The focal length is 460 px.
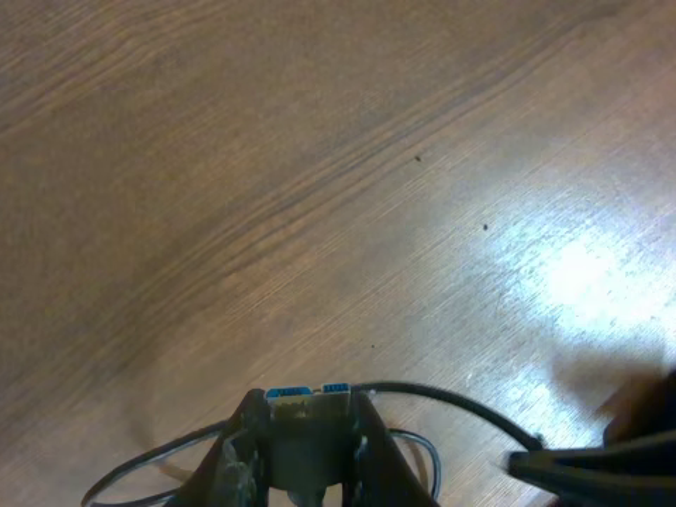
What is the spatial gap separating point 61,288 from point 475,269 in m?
0.312

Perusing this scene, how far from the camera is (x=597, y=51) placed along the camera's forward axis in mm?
420

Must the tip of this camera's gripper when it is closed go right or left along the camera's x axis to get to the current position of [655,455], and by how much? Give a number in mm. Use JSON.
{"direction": "right", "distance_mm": 112}

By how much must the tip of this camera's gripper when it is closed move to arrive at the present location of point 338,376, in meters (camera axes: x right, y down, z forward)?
(0.006, 0.060, 0.255)

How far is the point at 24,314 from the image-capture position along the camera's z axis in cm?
29.3

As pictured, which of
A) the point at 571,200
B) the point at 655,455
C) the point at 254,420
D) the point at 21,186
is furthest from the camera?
the point at 571,200

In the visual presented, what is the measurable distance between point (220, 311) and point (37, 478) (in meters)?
0.162

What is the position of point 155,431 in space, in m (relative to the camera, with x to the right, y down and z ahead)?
(-0.128, 0.125, 0.314)

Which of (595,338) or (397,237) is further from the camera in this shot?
(595,338)

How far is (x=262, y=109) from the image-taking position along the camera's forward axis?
0.338 meters

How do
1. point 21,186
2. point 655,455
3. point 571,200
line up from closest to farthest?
1. point 655,455
2. point 21,186
3. point 571,200

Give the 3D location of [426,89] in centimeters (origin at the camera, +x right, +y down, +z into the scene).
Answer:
(7.1, -13.3, 37.4)

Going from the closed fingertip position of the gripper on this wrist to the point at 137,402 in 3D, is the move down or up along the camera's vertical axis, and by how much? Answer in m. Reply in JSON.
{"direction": "down", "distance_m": 0.070}

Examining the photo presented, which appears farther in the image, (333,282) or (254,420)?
(333,282)

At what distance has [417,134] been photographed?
37.1 cm

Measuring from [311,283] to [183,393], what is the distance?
0.397 ft

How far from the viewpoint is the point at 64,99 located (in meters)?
0.303

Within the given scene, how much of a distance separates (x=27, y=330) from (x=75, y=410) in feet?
0.207

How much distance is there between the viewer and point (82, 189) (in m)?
0.304

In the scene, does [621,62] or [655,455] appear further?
[621,62]

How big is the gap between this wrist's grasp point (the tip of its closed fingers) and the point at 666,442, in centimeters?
13.4

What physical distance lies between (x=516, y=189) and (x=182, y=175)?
272mm

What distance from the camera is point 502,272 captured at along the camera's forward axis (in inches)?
15.34

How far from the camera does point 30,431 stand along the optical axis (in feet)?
0.960

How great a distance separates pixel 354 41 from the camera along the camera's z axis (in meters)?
0.359

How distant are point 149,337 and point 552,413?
0.338m

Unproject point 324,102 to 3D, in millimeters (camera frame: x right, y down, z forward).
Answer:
(-11, -116, 351)
